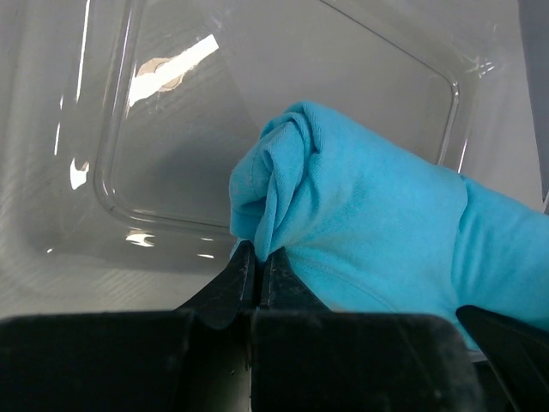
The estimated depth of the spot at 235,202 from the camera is 13.3cm.
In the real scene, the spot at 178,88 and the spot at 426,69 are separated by 22.8cm, point to point.
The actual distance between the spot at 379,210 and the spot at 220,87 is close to 13.0cm.
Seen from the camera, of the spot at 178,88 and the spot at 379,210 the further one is the spot at 178,88.
